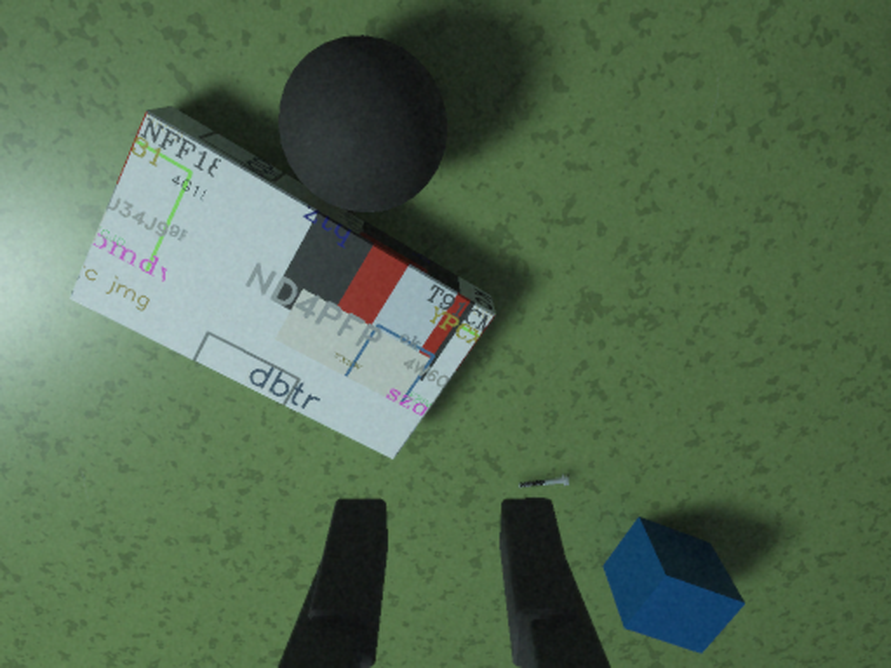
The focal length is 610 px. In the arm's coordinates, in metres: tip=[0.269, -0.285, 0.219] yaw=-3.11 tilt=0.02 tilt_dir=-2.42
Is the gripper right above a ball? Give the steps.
Ball: pixel (362, 124)
Spot straight below the gripper: (435, 246)
Error right in the image ≈ -0.021 m
Error up in the image ≈ 0.054 m
Image right, in the arm's axes = (cos(yaw), sin(yaw)) = (cos(-3.11), sin(-3.11)) = (-1.000, -0.032)
Image up, in the arm's axes = (-sin(yaw), cos(yaw)) = (0.032, -1.000)
Move = error right × image right + error up × image up = -0.021 × (-1.000, -0.032) + 0.054 × (0.032, -1.000) = (0.023, -0.053) m
Target = tip + move = (0.269, -0.285) + (0.023, -0.053) = (0.292, -0.338) m
Length of the move = √(0.023² + (-0.053)²) = 0.058 m
Lined up (within 0.02 m)? 0.058 ≥ 0.02, so no
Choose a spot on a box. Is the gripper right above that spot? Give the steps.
Box: pixel (277, 286)
Spot straight below the gripper: (435, 246)
Error right in the image ≈ -0.061 m
Error up in the image ≈ -0.008 m
Image right, in the arm's axes = (cos(yaw), sin(yaw)) = (cos(-3.11), sin(-3.11)) = (-1.000, -0.032)
Image up, in the arm's axes = (-sin(yaw), cos(yaw)) = (0.032, -1.000)
Move = error right × image right + error up × image up = -0.061 × (-1.000, -0.032) + (-0.008) × (0.032, -1.000) = (0.061, 0.010) m
Target = tip + move = (0.269, -0.285) + (0.061, 0.010) = (0.330, -0.275) m
Length of the move = √(0.061² + 0.010²) = 0.062 m
Lined up (within 0.02 m)? 0.062 ≥ 0.02, so no
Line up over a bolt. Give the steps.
Bolt: pixel (547, 482)
Spot straight below the gripper: (435, 246)
Error right in the image ≈ 0.053 m
Error up in the image ≈ -0.119 m
Image right, in the arm's axes = (cos(yaw), sin(yaw)) = (cos(-3.11), sin(-3.11)) = (-1.000, -0.032)
Image up, in the arm's axes = (-sin(yaw), cos(yaw)) = (0.032, -1.000)
Move = error right × image right + error up × image up = 0.053 × (-1.000, -0.032) + (-0.119) × (0.032, -1.000) = (-0.057, 0.117) m
Target = tip + move = (0.269, -0.285) + (-0.057, 0.117) = (0.212, -0.168) m
Length of the move = √((-0.057)² + 0.117²) = 0.130 m
Already lined up (within 0.02 m)? 0.130 ≥ 0.02, so no
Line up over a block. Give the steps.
Block: pixel (670, 587)
Spot straight below the gripper: (435, 246)
Error right in the image ≈ 0.106 m
Error up in the image ≈ -0.151 m
Image right, in the arm's axes = (cos(yaw), sin(yaw)) = (cos(-3.11), sin(-3.11)) = (-1.000, -0.032)
Image up, in the arm's axes = (-sin(yaw), cos(yaw)) = (0.032, -1.000)
Move = error right × image right + error up × image up = 0.106 × (-1.000, -0.032) + (-0.151) × (0.032, -1.000) = (-0.111, 0.148) m
Target = tip + move = (0.269, -0.285) + (-0.111, 0.148) = (0.158, -0.137) m
Length of the move = √((-0.111)² + 0.148²) = 0.185 m
Already lined up (within 0.02 m)? 0.185 ≥ 0.02, so no
